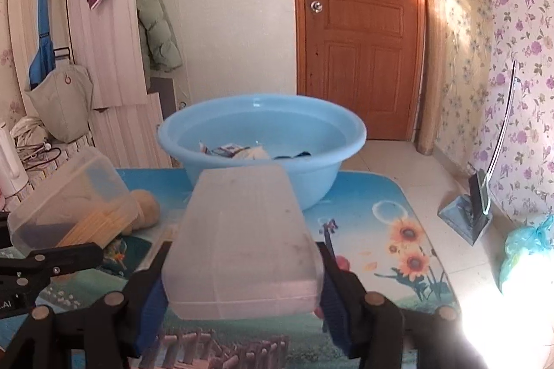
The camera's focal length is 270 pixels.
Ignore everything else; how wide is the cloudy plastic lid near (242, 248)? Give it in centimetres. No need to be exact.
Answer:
6 centimetres
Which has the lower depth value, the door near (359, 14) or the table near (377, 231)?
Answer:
the table
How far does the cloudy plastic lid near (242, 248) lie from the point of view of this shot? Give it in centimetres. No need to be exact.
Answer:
11 centimetres
